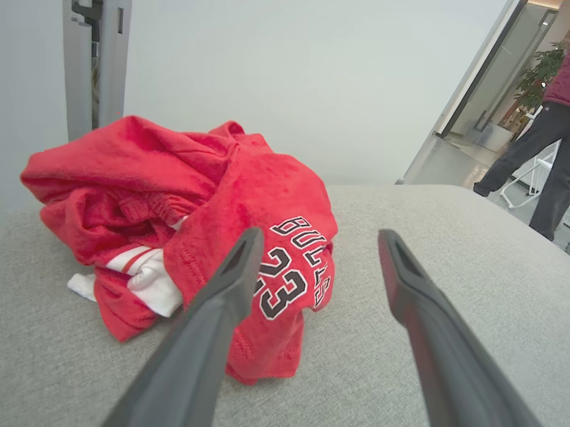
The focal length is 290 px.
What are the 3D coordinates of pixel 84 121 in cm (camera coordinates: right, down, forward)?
(-33.4, -15.3, 52.5)

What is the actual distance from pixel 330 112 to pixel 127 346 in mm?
709

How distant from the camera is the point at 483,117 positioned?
137.92 inches

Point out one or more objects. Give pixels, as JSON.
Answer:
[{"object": "red jerseys", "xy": [167, 196]}]

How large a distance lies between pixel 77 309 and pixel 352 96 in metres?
0.744

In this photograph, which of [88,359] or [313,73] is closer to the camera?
[88,359]

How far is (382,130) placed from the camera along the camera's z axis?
2.892 feet

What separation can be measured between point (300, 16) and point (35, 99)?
0.473 m

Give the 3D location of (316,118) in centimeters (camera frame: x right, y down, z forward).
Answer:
(8.1, -23.7, 75.1)

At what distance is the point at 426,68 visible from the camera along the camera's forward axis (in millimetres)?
813

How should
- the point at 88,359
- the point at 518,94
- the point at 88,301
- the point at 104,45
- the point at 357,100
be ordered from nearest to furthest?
the point at 88,359, the point at 88,301, the point at 104,45, the point at 357,100, the point at 518,94

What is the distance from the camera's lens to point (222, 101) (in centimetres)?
62.1

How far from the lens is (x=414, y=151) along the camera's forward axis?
1021mm

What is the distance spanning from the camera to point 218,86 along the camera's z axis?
60.0 cm

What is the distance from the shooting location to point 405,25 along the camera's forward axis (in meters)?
0.696

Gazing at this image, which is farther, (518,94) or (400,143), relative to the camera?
(518,94)

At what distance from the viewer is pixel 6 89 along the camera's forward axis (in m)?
0.455

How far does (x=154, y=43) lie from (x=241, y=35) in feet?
0.497
